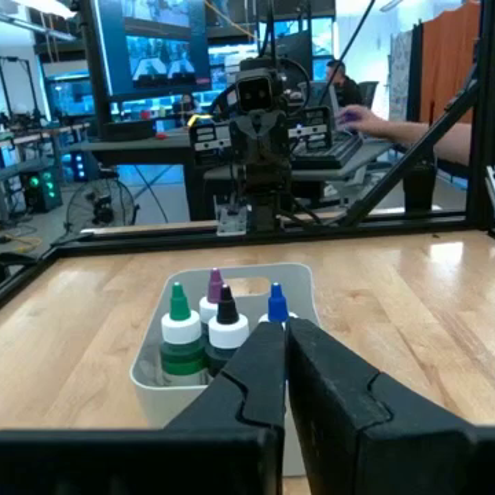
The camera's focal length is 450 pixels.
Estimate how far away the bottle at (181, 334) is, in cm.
32.0
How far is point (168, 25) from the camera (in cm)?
148.4
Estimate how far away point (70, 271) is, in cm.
72.9
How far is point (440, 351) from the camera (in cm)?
42.8
